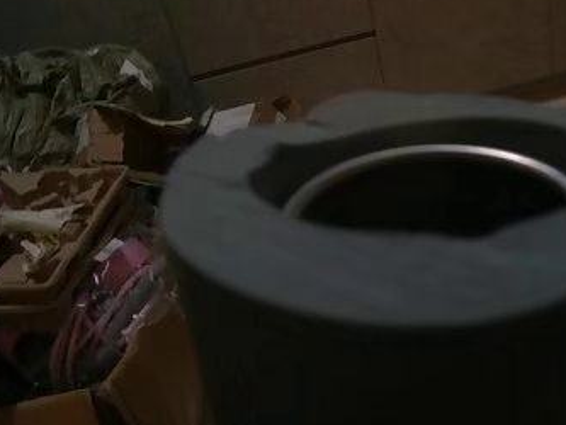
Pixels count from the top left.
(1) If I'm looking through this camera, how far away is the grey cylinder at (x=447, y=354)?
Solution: About 0.051 m from the camera.
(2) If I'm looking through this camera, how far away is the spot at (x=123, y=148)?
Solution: About 1.184 m from the camera.
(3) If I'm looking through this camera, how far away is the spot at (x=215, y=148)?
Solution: About 0.078 m from the camera.
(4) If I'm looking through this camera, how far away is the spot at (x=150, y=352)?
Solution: About 0.875 m from the camera.
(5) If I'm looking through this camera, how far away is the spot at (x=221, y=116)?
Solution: About 1.210 m from the camera.
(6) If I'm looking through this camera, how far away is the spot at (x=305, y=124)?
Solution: About 0.081 m from the camera.
